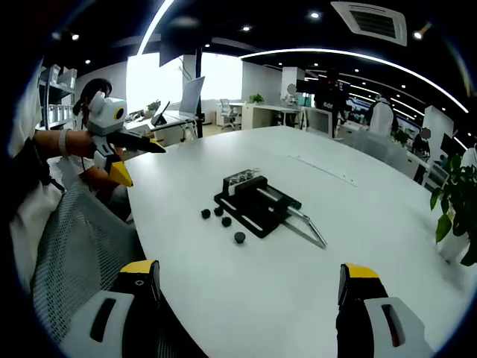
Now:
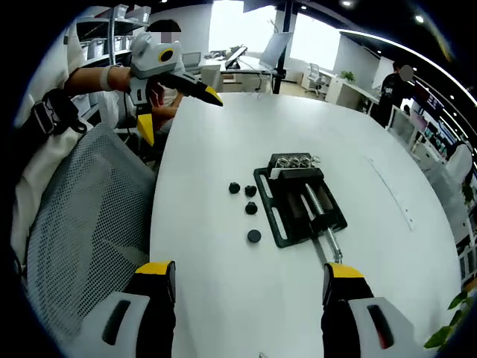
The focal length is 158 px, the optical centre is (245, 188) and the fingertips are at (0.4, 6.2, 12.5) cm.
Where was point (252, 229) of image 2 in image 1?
[236, 233]
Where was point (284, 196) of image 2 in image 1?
[245, 203]
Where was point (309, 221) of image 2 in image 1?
[272, 212]
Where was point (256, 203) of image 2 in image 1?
[228, 216]
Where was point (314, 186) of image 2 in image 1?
[263, 187]
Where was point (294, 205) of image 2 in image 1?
[255, 205]
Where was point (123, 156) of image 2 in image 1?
[102, 212]
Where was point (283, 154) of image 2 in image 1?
[231, 176]
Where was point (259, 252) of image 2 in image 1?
[248, 247]
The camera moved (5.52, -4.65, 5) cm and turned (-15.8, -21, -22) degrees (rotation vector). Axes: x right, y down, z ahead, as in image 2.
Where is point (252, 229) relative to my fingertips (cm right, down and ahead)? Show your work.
In image 1: (236, 233)
Lens distortion: small
With the camera's turn undone = (236, 233) rotated by (15.8, 21, 22) degrees = (285, 194)
Shift in y = 194 - 229 = -35 px
Pixels from centre = 194 - 188 = 6 px
Depth = (focal length * move down - pixels from centre * move ahead) / shift = (158 * (-4.65) - 6 * 5) / (-35) = (-734.7 - 30) / (-35) = -764.7 / (-35) = 21.8 cm
Right of the camera = (x - centre x) * depth / focal length = (252 - 245) * 21.8 / 158 = 1.0 cm
Down from the camera = (y - centre y) * depth / focal length = (229 - 188) * 21.8 / 158 = 5.7 cm
Offset = (right, down, depth) - fingertips = (1.0, 5.7, 21.8) - (0.4, 6.2, 12.5) = (0.6, -0.5, 9.3) cm
Would closing now pinch that exact spot? no
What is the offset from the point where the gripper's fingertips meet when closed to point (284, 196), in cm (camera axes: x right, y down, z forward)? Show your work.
In image 1: (245, 203)
Lens distortion: small
With the camera's turn undone = (245, 203) rotated by (15.8, 21, 22) degrees = (307, 170)
Shift in y = 170 - 196 = -26 px
Pixels from centre = 170 - 188 = -18 px
Depth = (focal length * move down - pixels from centre * move ahead) / shift = (158 * (-4.65) - (-18) * 5) / (-26) = (-734.7 - (-90)) / (-26) = -644.7 / (-26) = 24.8 cm
Right of the camera ~ 6.3 cm
Down from the camera ~ 1.2 cm
Offset = (right, down, depth) - fingertips = (6.3, 1.2, 24.8) - (0.4, 6.2, 12.5) = (5.9, -5.0, 12.3) cm
Would closing now pinch that exact spot? no
